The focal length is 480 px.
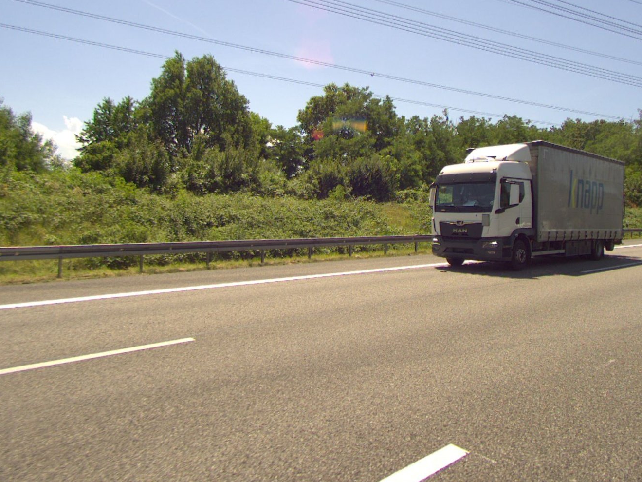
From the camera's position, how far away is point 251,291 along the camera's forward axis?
9409mm

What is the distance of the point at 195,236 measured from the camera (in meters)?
16.8

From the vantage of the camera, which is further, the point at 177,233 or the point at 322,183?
the point at 322,183

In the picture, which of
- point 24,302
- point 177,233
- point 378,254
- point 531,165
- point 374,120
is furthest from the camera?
point 374,120

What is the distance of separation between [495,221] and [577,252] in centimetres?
501

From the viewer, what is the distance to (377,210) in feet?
82.1

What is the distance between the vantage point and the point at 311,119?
6271 centimetres

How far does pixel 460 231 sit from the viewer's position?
46.9 ft

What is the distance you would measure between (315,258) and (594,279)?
830cm

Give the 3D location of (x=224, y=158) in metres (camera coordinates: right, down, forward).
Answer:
(-5.17, -4.29, 25.75)

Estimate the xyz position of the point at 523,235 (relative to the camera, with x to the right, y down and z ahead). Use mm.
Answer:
(6098, -164, 14540)

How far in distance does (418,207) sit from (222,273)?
19307mm

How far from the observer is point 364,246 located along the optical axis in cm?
2110

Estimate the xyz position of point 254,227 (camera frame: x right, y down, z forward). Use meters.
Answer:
(-2.58, -0.49, 18.65)

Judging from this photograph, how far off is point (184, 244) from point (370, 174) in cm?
2082

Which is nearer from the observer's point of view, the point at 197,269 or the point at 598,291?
the point at 598,291

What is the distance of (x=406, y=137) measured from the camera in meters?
52.0

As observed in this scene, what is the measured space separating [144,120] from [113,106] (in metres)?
3.07

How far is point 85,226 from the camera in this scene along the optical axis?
15.6 m

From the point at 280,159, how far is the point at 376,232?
3496cm

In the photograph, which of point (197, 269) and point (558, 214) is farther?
point (558, 214)

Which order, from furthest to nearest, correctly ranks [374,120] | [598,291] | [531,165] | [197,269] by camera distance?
1. [374,120]
2. [531,165]
3. [197,269]
4. [598,291]

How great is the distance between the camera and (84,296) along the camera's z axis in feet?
30.1
